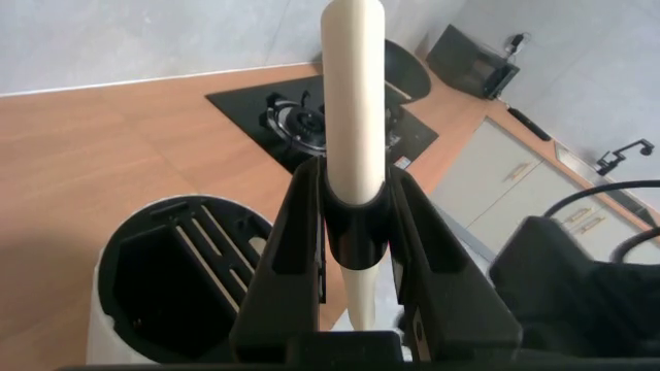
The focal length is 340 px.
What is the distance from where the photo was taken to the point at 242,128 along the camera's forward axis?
2.373 feet

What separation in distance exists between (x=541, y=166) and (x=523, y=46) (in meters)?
0.694

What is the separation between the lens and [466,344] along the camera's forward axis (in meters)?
0.061

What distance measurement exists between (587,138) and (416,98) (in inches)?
55.32

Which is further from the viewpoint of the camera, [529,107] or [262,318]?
[529,107]

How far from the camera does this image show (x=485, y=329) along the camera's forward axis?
0.063 meters

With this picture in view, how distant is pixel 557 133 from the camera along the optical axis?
188.8 cm

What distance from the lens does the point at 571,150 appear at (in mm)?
1875

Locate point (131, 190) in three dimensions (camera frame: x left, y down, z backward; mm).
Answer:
(282, 0, -483)

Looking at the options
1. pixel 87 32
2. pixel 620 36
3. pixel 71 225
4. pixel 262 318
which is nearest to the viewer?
pixel 262 318

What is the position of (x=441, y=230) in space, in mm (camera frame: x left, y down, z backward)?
(-29, 10, -87)

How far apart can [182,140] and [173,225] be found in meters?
0.407

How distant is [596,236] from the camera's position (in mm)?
1624

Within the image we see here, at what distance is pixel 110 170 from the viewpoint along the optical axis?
0.489m

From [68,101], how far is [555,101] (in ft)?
7.054

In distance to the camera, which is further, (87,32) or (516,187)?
(516,187)

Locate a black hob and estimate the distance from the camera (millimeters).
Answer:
(299, 113), 797 millimeters

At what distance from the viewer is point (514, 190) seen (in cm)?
177.9
